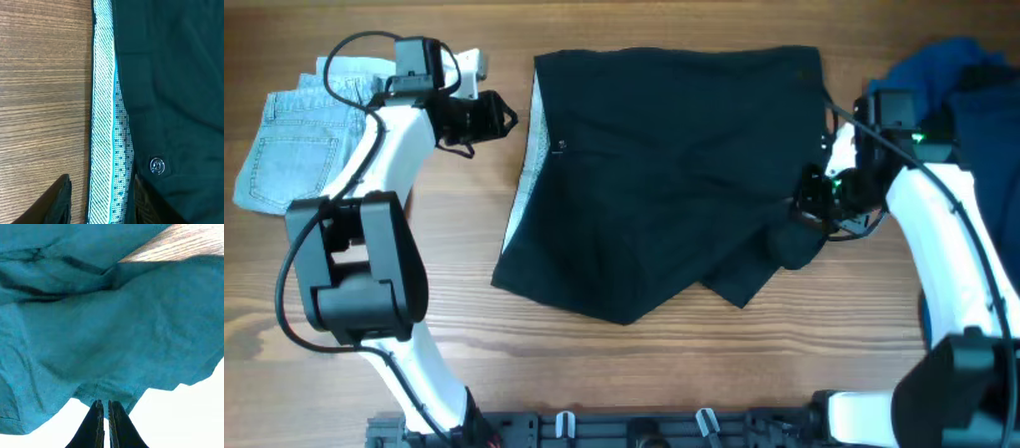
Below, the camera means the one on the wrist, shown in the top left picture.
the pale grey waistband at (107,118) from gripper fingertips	0.080 m
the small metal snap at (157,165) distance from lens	0.184 m
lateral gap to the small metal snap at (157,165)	0.049 m right
